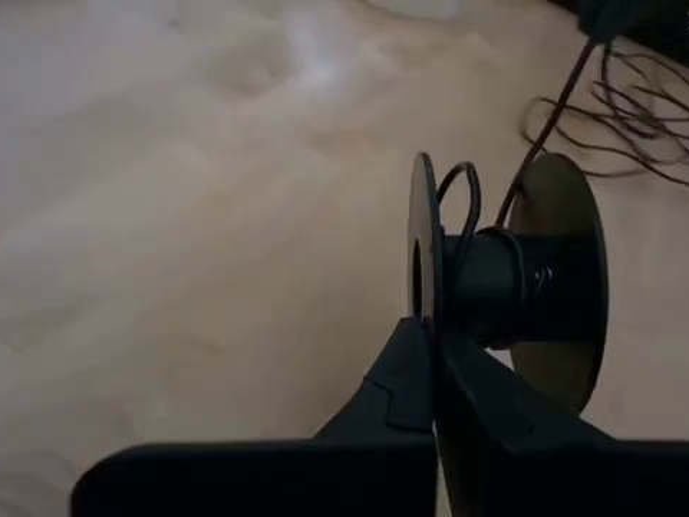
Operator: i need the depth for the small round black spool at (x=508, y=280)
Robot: 11.2 centimeters
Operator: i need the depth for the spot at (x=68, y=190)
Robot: 18.6 centimeters
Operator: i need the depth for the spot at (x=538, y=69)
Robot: 37.1 centimeters
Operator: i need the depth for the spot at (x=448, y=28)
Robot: 38.3 centimeters
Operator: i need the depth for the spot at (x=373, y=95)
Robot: 28.3 centimeters
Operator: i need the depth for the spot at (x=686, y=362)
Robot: 19.5 centimeters
